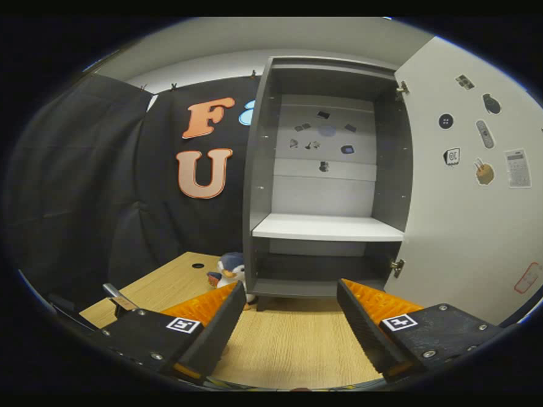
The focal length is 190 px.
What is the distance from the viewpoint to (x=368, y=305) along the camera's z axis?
8.1cm

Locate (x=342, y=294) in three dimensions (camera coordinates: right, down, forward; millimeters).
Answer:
(52, 75, 114)

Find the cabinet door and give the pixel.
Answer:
(483, 216)

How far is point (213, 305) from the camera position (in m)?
0.095

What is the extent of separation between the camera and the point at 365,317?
0.069 metres

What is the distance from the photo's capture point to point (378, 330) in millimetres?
52

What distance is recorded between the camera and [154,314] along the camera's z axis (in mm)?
61

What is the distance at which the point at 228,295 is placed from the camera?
111 millimetres

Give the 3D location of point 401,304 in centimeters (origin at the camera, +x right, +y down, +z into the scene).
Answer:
(7.7, 6.7, 7.1)

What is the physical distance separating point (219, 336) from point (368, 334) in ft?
0.256

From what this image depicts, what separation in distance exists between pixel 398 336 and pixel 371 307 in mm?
42

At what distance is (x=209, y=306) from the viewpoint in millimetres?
92

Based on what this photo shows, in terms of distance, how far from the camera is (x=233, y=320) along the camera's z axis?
0.100m
